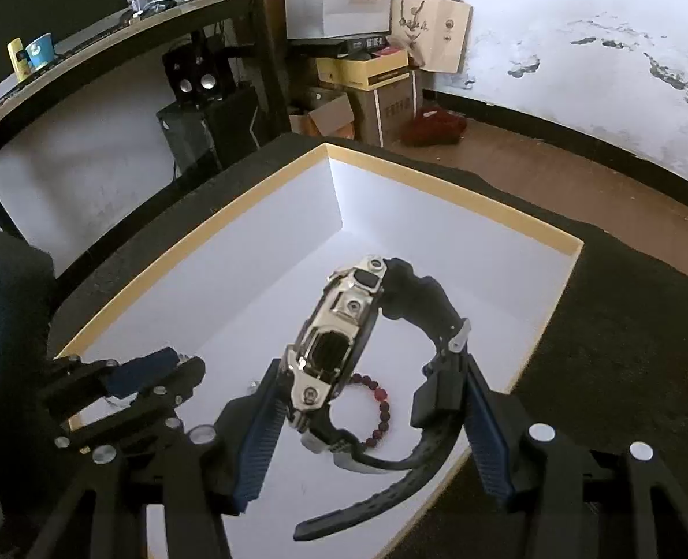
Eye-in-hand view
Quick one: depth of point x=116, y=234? 46.8 inches
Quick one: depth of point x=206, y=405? 10.9 inches
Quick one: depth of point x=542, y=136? 50.5 inches
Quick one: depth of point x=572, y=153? 48.1 inches
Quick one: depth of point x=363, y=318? 3.7 inches
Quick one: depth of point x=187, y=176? 49.0 inches
